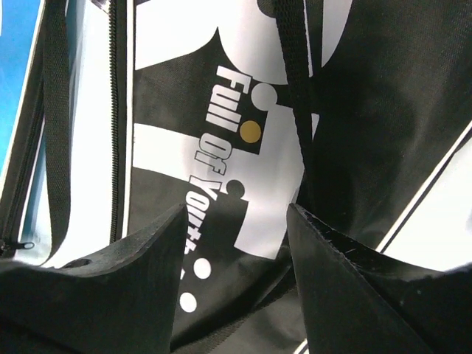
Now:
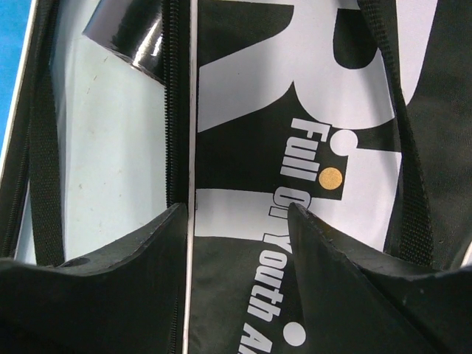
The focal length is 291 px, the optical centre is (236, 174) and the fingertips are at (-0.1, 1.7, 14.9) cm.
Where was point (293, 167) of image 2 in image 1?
[217, 115]
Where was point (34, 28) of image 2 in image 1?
out of view
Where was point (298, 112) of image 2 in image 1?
[222, 60]
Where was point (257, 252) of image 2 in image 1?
[183, 191]
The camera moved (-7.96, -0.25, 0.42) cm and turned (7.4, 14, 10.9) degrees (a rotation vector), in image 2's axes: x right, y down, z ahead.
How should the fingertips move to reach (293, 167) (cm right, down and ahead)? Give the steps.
Same point in image 1: (217, 115)
Lens distortion: small
Without the rotation = (217, 115) rotated by (-7.4, -14, -10.9) degrees = (136, 163)
Shift in x = 136 − 293 = -157 px
Pixels from centre = 136 − 236 = -100 px
Depth = (focal length × move right − pixels from centre × move ahead) ÷ shift = (291 × (-7.96) − (-100) × 0.42) ÷ (-157) = (-2316.36 − (-42)) ÷ (-157) = -2274.36 ÷ (-157) = 14.5 cm
Right of the camera = (x − centre x) × depth ÷ focal length = (293 − 236) × 14.5 ÷ 291 = 2.8 cm
Down from the camera = (y − centre y) × depth ÷ focal length = (167 − 174) × 14.5 ÷ 291 = -0.3 cm
Offset = (right, down, depth) − fingertips = (2.8, -0.3, 14.5) − (-0.1, 1.7, 14.9) = (2.9, -2.0, -0.4) cm
Would the fingertips close on that exact spot? maybe
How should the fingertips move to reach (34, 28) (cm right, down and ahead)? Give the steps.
Same point in image 1: out of view, so can't triangulate
Estimated depth ≈ 19.8 cm
Right of the camera = (x − centre x) × depth ÷ focal length = (34 − 236) × 19.8 ÷ 291 = -13.7 cm
Down from the camera = (y − centre y) × depth ÷ focal length = (28 − 174) × 19.8 ÷ 291 = -9.9 cm
Offset = (right, down, depth) − fingertips = (-13.7, -9.9, 19.8) − (-0.1, 1.7, 14.9) = (-13.6, -11.6, 4.9) cm
Would the fingertips close on that exact spot? no
